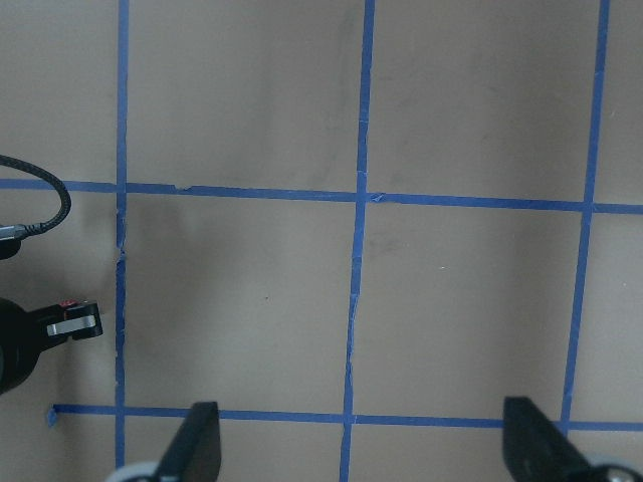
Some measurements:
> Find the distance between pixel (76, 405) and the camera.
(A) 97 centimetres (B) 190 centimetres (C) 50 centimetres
C
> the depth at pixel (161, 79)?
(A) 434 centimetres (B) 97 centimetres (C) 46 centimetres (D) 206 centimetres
C
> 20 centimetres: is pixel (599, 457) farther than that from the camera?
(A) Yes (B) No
A
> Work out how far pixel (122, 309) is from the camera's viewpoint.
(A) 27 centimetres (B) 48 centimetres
B
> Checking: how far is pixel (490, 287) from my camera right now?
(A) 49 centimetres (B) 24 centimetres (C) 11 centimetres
A
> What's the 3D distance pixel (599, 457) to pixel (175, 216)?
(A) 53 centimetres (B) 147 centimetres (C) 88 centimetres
A
